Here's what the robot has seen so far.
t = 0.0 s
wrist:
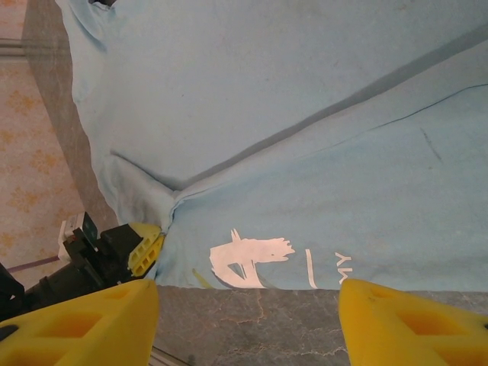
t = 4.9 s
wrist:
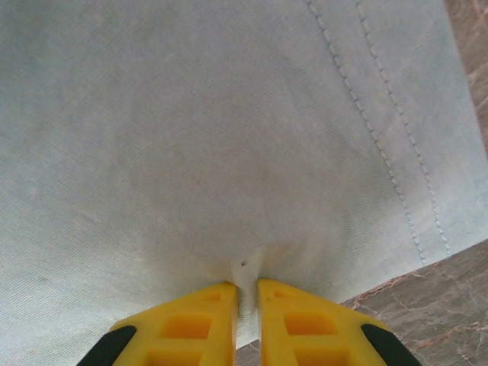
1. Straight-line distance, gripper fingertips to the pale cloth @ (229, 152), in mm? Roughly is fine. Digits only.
49
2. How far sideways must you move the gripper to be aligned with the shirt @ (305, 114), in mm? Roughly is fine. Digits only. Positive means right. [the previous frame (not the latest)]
41
